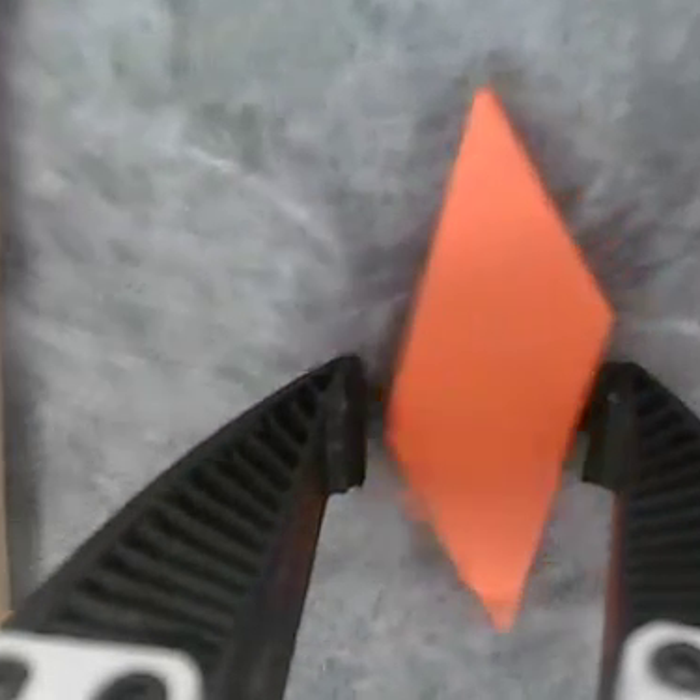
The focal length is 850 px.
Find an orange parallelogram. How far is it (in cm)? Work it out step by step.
Position in the image: (497, 346)
Edge pixels: (403, 332), (591, 387)
Size in the image = sqrt((591 - 403)^2 + (387 - 332)^2) = 196 px
Real size: about 2.6 cm
Distance = focal length * real size / size in the image = 850 * 2.6 / 196 = 11.3 cm
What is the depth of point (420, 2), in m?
0.113
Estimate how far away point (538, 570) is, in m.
0.130
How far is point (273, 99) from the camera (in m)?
0.116
